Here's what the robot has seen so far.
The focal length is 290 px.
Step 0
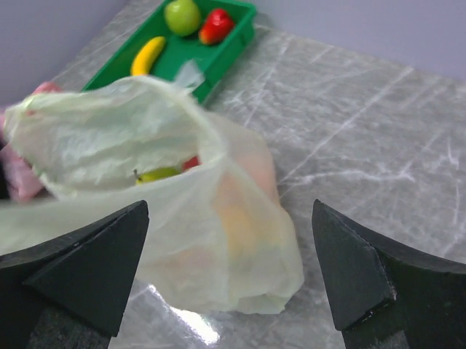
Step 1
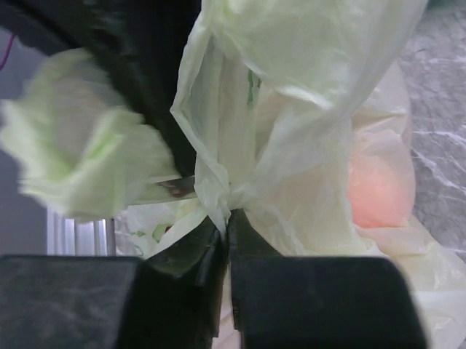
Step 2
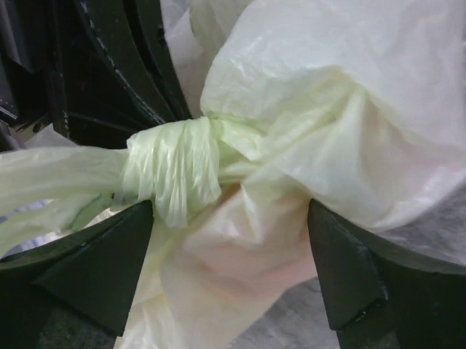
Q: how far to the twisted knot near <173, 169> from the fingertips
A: 3.7cm
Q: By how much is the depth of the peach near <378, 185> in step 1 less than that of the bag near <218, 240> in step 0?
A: 3.8cm
